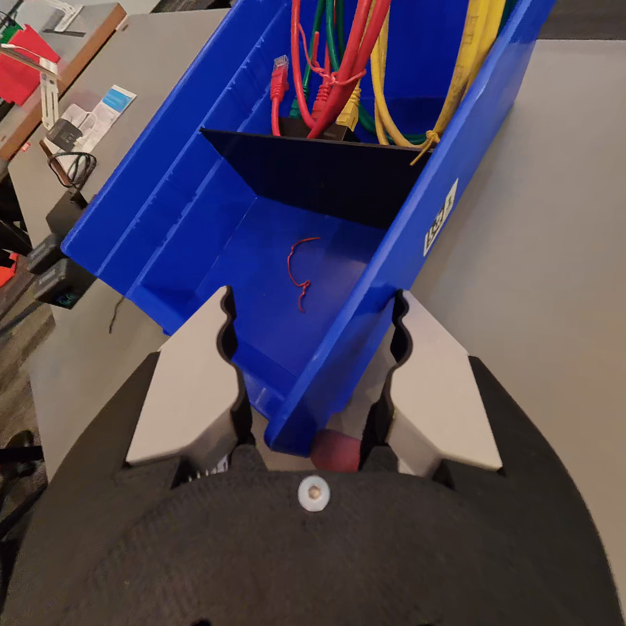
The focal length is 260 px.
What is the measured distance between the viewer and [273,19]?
21.9 centimetres

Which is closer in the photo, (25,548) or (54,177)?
(25,548)

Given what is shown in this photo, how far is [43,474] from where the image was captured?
135.7 cm

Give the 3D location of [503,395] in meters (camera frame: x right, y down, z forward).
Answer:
(0.054, 0.023, 0.074)

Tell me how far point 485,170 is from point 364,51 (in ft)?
0.377

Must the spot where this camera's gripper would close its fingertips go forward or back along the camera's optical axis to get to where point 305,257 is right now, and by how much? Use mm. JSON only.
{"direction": "forward", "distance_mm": 68}

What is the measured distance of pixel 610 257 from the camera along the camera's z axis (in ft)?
0.470

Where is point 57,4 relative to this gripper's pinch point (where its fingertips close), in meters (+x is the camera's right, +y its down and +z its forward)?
(-1.268, -1.512, 1.149)

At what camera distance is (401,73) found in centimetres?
21.7

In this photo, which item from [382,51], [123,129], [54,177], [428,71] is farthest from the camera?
[54,177]

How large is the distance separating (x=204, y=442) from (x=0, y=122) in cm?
200.6

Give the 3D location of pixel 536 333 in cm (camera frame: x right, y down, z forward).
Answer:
(12.4, 1.1, 14.5)

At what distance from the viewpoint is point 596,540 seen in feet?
0.156

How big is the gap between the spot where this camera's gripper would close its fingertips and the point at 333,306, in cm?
4.7

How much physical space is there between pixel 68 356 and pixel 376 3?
1.424 feet

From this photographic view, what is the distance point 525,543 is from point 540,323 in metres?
0.137

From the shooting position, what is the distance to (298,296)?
21.1 cm

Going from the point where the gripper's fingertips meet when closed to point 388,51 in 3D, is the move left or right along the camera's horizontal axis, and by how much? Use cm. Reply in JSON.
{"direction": "right", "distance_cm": 5.9}

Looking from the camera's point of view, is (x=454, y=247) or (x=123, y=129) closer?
(x=454, y=247)

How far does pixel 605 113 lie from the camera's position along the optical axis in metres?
0.169

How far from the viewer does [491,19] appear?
109mm

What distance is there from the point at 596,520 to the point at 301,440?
5.22 inches

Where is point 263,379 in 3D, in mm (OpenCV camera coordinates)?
(-28, 37, 148)

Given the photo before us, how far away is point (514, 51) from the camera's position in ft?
0.401

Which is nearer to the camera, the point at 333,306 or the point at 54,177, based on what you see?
the point at 333,306

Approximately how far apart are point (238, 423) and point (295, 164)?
6.85 inches

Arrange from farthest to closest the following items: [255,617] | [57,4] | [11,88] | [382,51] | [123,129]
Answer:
[57,4] → [11,88] → [123,129] → [382,51] → [255,617]
